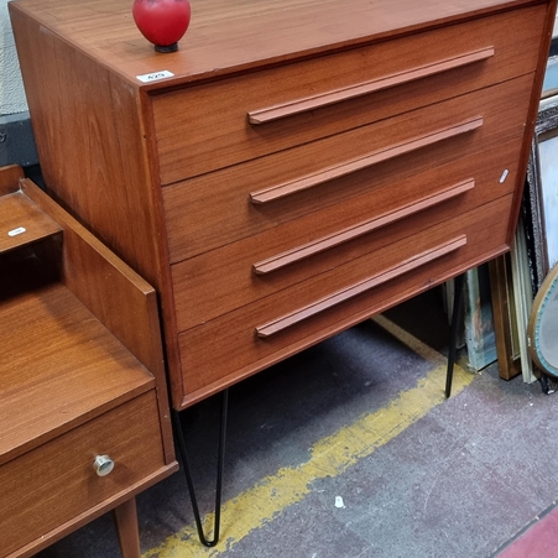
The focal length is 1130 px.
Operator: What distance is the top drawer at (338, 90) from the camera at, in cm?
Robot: Estimated at 177.3 centimeters.
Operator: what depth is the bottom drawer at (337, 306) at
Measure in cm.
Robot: Around 202.0 centimeters.
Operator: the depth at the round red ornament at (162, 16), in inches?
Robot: Maybe 63.2 inches.
